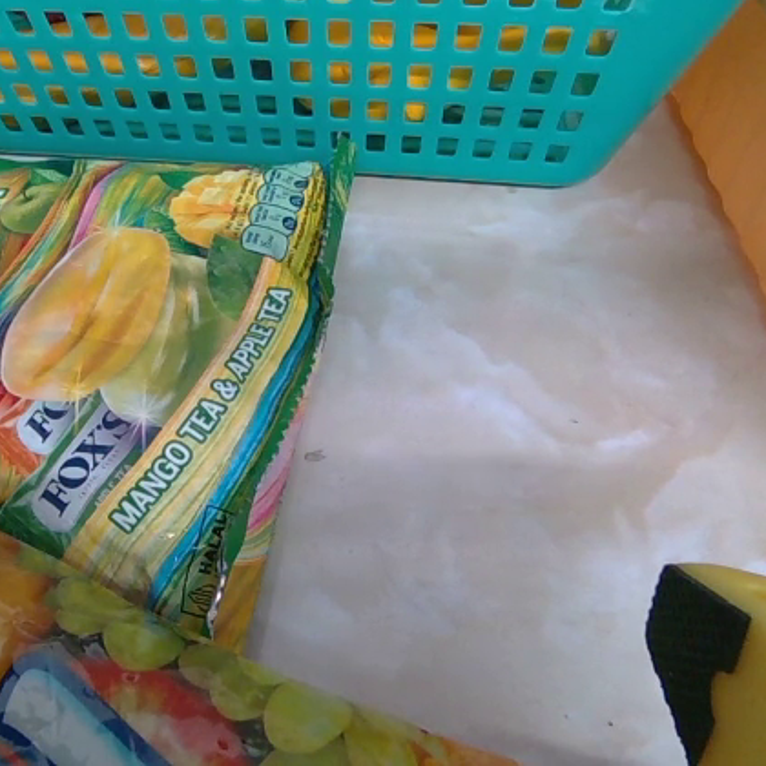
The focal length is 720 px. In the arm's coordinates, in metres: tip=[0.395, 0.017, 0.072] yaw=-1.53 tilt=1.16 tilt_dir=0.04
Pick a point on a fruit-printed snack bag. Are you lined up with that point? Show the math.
Fruit-printed snack bag: pixel (75, 341)
Going straight down, the gripper lands at: (299, 664)
Offset right in the image ~ -0.051 m
Offset up in the image ~ 0.070 m
Image right, in the arm's axes = (cos(yaw), sin(yaw)) = (cos(-1.53), sin(-1.53)) = (0.041, -0.999)
Image up, in the arm's axes = (-sin(yaw), cos(yaw)) = (0.999, 0.041)
Move = offset right * image right + offset up * image up = -0.051 * (0.041, -0.999) + 0.070 * (0.999, 0.041) = (0.068, 0.054) m
Target = tip + move = (0.395, 0.017) + (0.068, 0.054) = (0.463, 0.071) m
Distance to move = sqrt(0.068**2 + 0.054**2) = 0.087 m
Lined up (within 0.02 m)? 0.087 >= 0.02, so no
